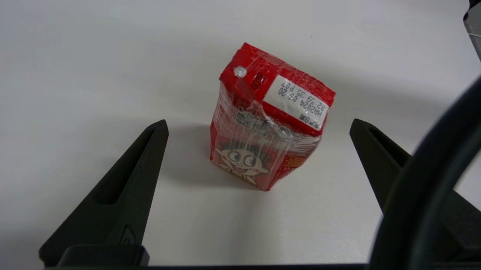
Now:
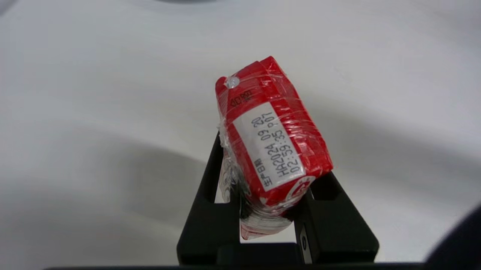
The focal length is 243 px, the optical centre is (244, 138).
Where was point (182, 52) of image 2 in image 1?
[127, 19]
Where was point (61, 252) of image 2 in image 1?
out of view
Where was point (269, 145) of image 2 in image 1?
moved
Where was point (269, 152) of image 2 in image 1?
moved
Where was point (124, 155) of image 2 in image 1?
[59, 130]
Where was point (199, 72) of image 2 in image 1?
[148, 38]
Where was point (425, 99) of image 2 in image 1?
[389, 52]
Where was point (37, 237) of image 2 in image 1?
out of view
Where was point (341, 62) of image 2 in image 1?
[301, 22]
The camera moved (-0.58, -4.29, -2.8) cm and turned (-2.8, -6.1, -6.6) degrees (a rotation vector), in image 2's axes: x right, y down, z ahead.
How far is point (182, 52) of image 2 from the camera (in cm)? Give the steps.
In image 1: (127, 19)
Lens distortion: small
With the camera's turn undone = (127, 19) rotated by (2.8, 6.1, 6.6) degrees = (169, -2)
Disparity in y = -2 − 52 = -54 px
Pixels from centre = -2 − 138 = -140 px
Depth = (focal length × move down − pixels from centre × move ahead) ÷ disparity = (243 × (-4.29) − (-140) × (-2.8)) ÷ (-54) = (-1042.47 − 392) ÷ (-54) = -1434.47 ÷ (-54) = 26.6 cm
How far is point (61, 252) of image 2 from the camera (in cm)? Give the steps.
In image 1: out of view, so can't triangulate
Estimated depth ≈ 17.5 cm
